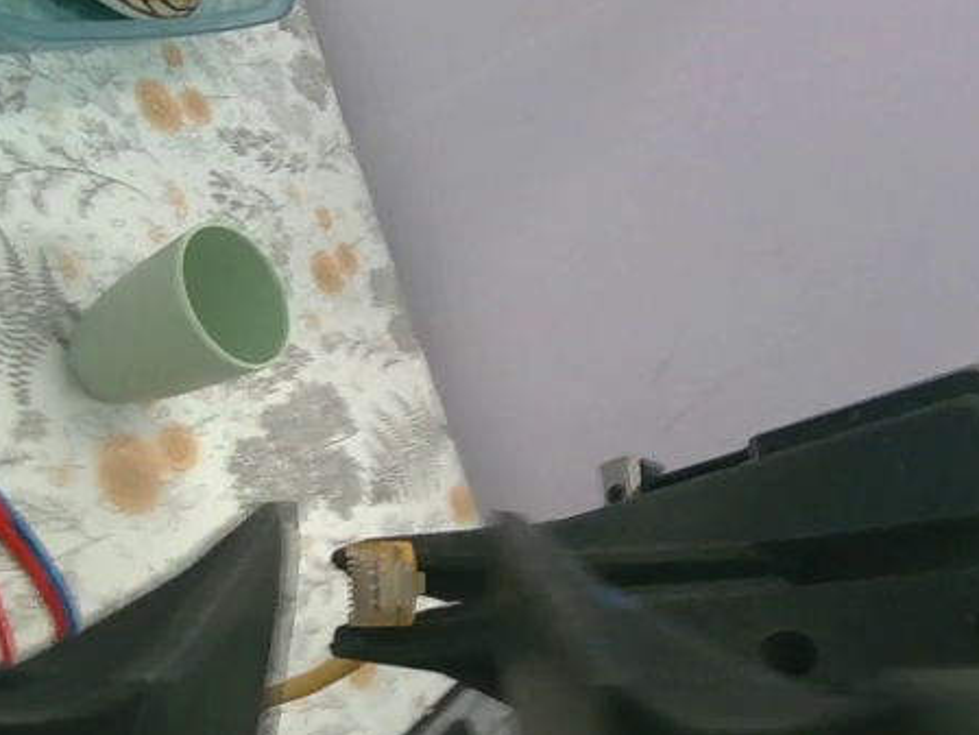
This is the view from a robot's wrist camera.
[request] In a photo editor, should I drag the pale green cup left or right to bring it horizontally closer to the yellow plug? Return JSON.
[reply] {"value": "right"}
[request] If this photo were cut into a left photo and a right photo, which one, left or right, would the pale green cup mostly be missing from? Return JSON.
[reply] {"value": "right"}
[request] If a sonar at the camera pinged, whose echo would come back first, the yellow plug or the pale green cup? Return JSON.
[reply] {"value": "the yellow plug"}
